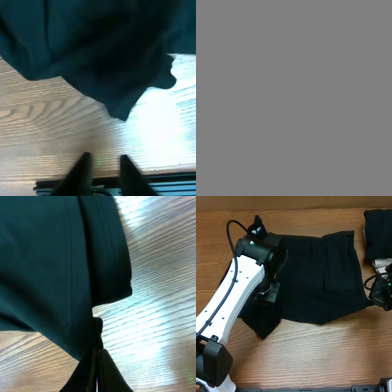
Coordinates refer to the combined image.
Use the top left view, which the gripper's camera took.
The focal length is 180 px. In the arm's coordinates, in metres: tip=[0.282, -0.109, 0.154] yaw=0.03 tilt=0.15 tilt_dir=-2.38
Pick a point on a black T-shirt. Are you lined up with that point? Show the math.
Black T-shirt: at (94, 54)
Where the gripper would land: (120, 60)
Gap right in the picture: about -0.033 m
Gap up in the picture: about 0.005 m
Picture right, in the arm's axes = (cos(yaw), sin(yaw)) = (cos(0.03), sin(0.03)) = (1.000, 0.030)
Picture up, in the arm's axes = (-sin(yaw), cos(yaw)) = (-0.030, 1.000)
Move = gap right * picture right + gap up * picture up = -0.033 * (1.000, 0.030) + 0.005 * (-0.030, 1.000) = (-0.033, 0.004) m
New position = tip + move = (0.282, -0.109) + (-0.033, 0.004) = (0.249, -0.105) m
Distance to move = sqrt((-0.033)^2 + 0.004^2) = 0.033 m
Lined up (within 0.02 m)? 0.033 >= 0.02, so no
